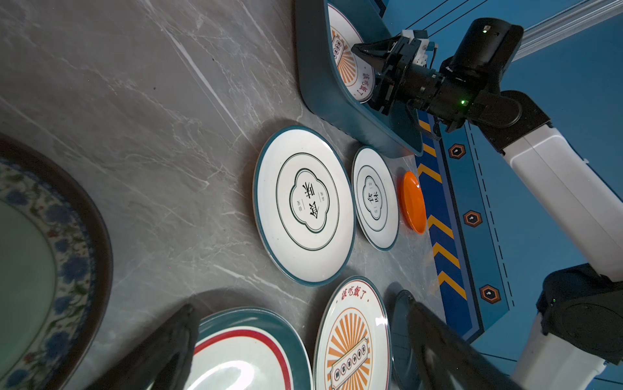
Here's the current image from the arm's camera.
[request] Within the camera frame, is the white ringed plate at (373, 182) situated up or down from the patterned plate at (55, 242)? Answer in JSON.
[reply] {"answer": "up"}
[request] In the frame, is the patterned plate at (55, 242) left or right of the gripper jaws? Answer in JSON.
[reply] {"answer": "left"}
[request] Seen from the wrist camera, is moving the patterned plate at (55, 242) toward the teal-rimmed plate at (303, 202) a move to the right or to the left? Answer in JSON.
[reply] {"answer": "right"}
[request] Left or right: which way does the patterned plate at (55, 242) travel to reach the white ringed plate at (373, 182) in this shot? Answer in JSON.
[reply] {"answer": "right"}
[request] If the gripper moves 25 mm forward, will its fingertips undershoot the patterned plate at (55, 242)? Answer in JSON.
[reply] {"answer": true}
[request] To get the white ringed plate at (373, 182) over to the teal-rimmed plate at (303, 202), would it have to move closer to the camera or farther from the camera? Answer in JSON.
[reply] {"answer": "closer"}
